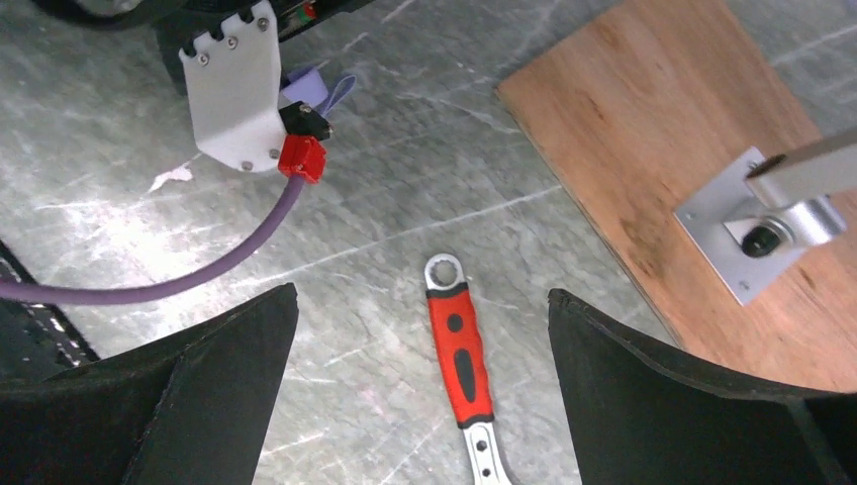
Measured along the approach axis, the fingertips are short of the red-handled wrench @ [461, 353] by 6.9 centimeters.
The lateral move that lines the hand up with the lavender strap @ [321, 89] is 8.6 centimeters left.
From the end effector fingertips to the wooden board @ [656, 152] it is 31.1 centimeters.
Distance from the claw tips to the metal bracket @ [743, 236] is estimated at 33.1 centimeters.
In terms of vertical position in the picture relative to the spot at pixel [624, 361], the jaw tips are further up.
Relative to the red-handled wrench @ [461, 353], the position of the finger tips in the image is higher.
